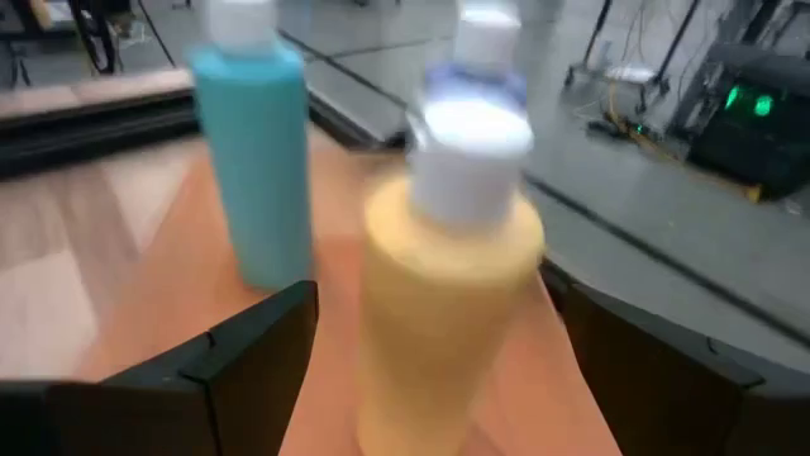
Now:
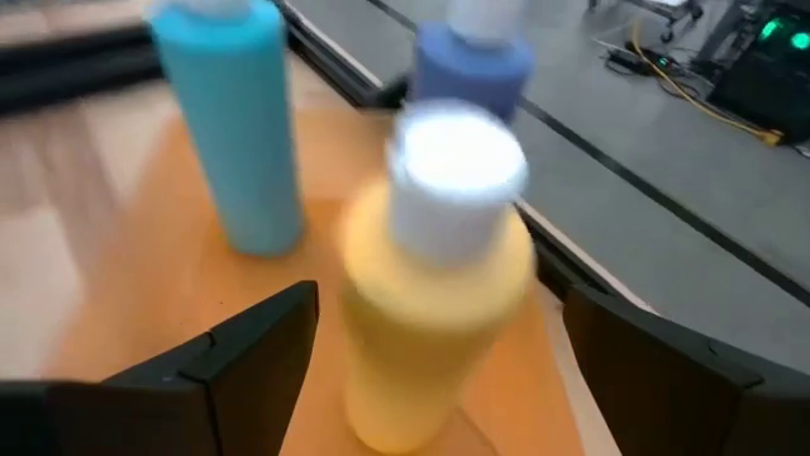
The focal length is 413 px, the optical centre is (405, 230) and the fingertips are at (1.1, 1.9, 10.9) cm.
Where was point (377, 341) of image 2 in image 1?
[398, 323]
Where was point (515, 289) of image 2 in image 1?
[527, 255]
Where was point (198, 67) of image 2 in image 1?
[228, 98]
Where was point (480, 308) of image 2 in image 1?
[497, 268]
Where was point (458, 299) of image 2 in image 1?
[480, 256]
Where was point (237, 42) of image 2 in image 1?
[264, 78]
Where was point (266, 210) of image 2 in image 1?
[281, 241]
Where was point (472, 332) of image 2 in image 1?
[494, 286]
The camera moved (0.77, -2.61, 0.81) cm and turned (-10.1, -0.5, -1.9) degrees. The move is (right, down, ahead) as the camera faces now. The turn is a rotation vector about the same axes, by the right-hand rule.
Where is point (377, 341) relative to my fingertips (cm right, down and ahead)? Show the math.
Match in image 1: (398, 323)
Lens distortion: small
With the camera's turn undone = (398, 323) rotated by (10.1, 0.5, 1.9) degrees = (400, 248)
Disparity in y = 248 - 341 = -93 px
Pixels from centre = 248 - 230 = 18 px
Depth = (focal length × move down - pixels from centre × move ahead) / disparity = (413 × (-2.61) - 18 × 0.81) / (-93) = (-1077.93 - 14.58) / (-93) = -1092.51 / (-93) = 11.7 cm
Right of the camera = (x - centre x) × depth / focal length = (377 - 405) × 11.7 / 413 = -0.8 cm
Down from the camera = (y - centre y) × depth / focal length = (341 - 230) × 11.7 / 413 = 3.1 cm
Offset = (right, down, depth) - fingertips = (-0.8, 3.1, 11.7) - (1.1, 1.9, 10.9) = (-1.9, 1.2, 0.8) cm
Between the fingers? maybe
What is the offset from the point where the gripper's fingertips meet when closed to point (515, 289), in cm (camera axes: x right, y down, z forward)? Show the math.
Match in image 1: (527, 255)
Lens distortion: small
With the camera's turn undone = (527, 255) rotated by (10.1, 0.5, 1.9) degrees = (532, 186)
Disparity in y = 186 - 289 = -103 px
Pixels from centre = 186 - 230 = -44 px
Depth = (focal length × move down - pixels from centre × move ahead) / disparity = (413 × (-2.61) - (-44) × 0.81) / (-103) = (-1077.93 - (-35.64)) / (-103) = -1042.29 / (-103) = 10.1 cm
Right of the camera = (x - centre x) × depth / focal length = (515 - 405) × 10.1 / 413 = 2.7 cm
Down from the camera = (y - centre y) × depth / focal length = (289 - 230) × 10.1 / 413 = 1.4 cm
Offset = (right, down, depth) - fingertips = (2.7, 1.4, 10.1) - (1.1, 1.9, 10.9) = (1.6, -0.5, -0.8) cm
Between the fingers? yes
